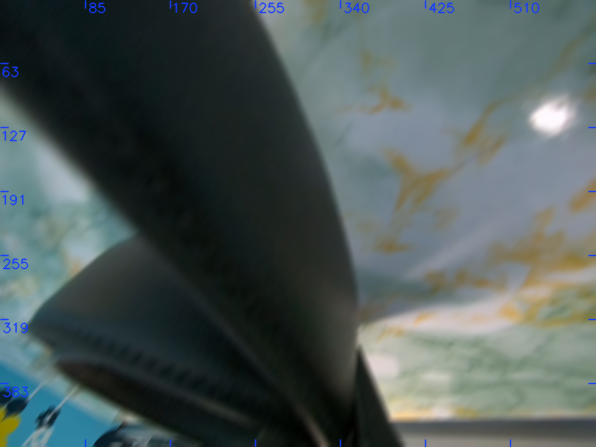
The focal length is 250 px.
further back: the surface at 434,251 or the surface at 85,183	the surface at 85,183
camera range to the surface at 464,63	0.048 m
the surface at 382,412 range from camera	0.059 m
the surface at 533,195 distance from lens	0.055 m
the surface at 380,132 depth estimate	0.061 m
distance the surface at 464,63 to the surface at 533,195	0.035 m
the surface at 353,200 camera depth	0.073 m
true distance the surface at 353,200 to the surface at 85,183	0.116 m
